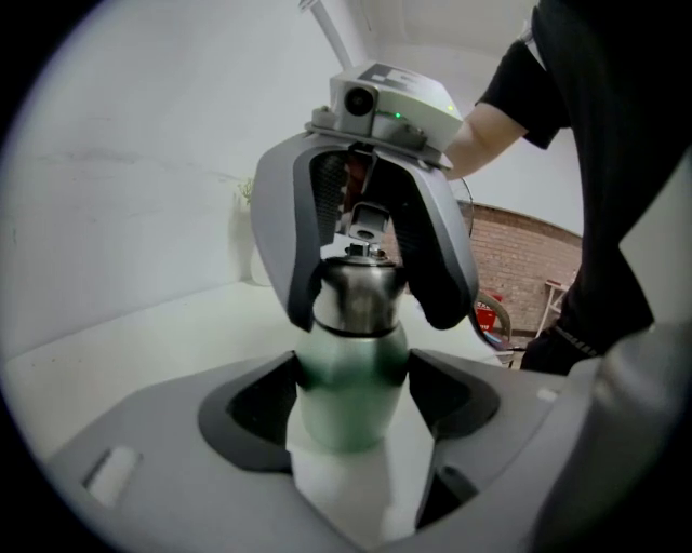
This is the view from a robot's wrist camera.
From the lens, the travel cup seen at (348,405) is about 7.7 centimetres away.
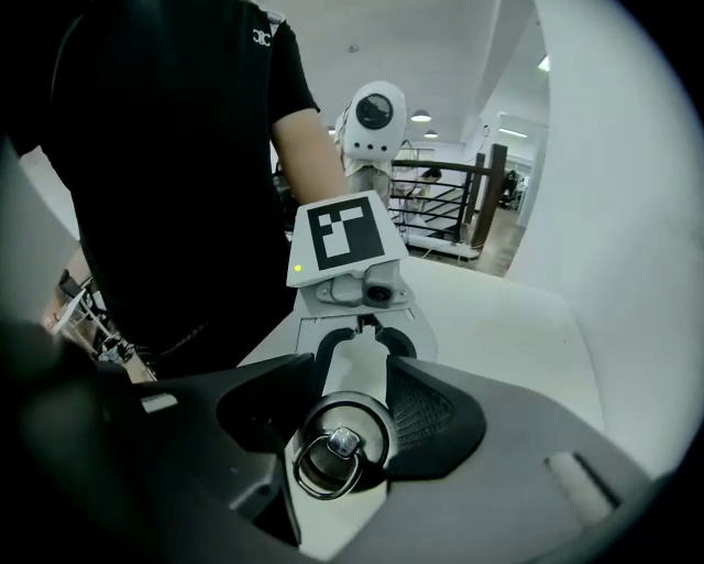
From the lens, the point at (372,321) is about 13.2 centimetres away.
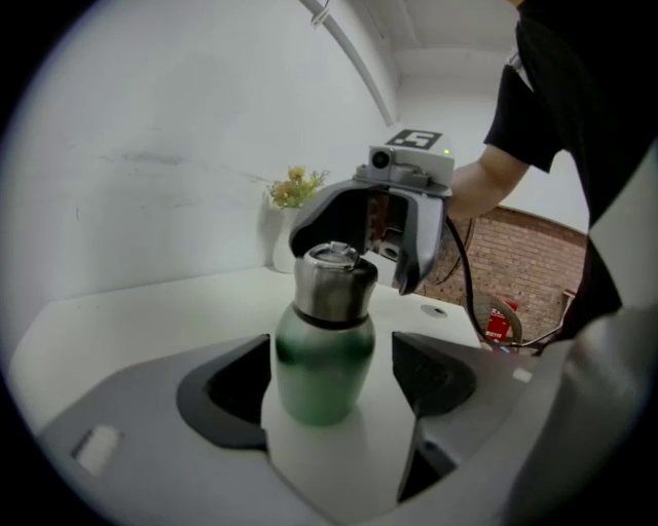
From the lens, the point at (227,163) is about 33.6 centimetres away.
